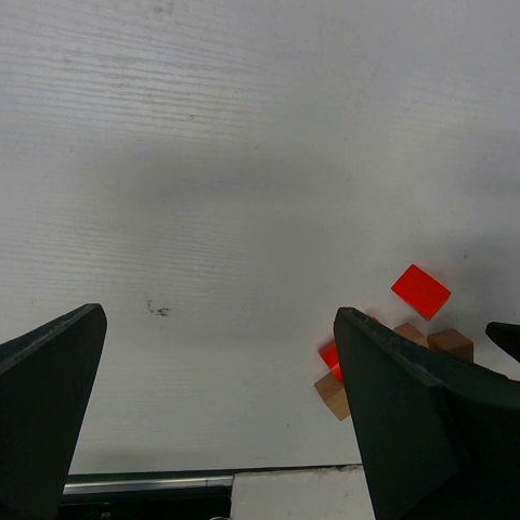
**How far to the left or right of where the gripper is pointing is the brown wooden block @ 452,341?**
Right 17.4 centimetres.

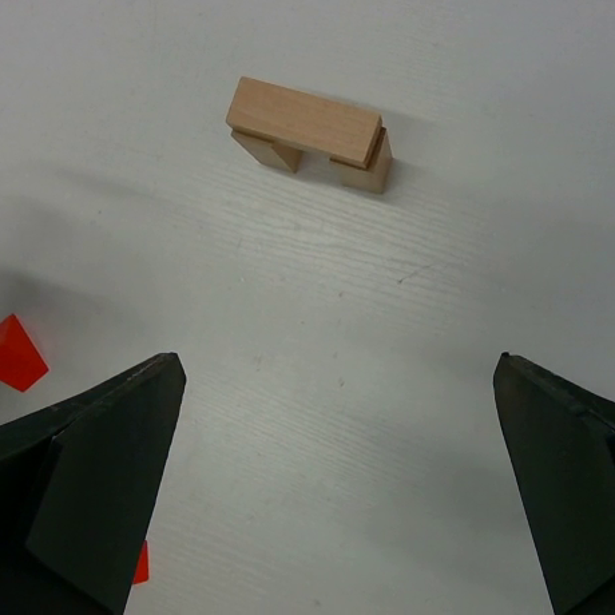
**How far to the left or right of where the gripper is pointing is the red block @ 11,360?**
Left 20.7 centimetres.

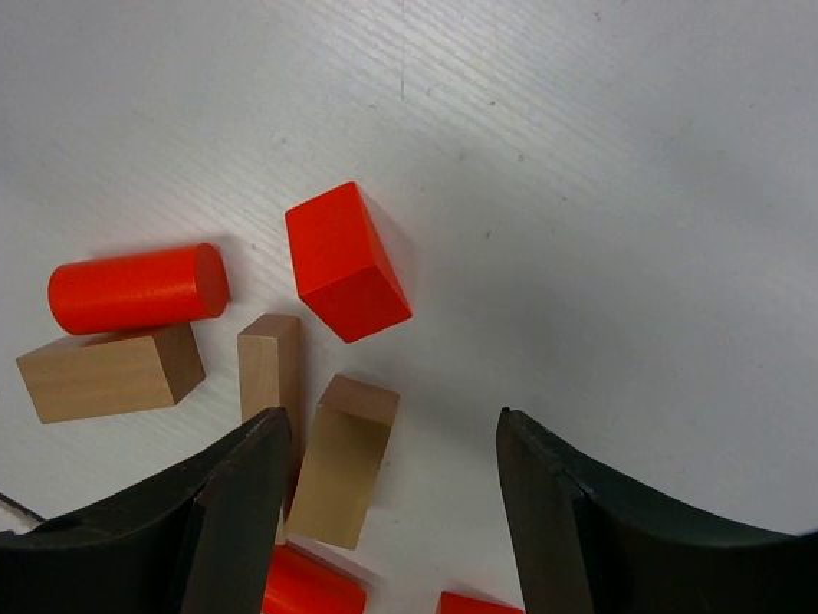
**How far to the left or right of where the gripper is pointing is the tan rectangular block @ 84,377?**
Left 9.8 centimetres.

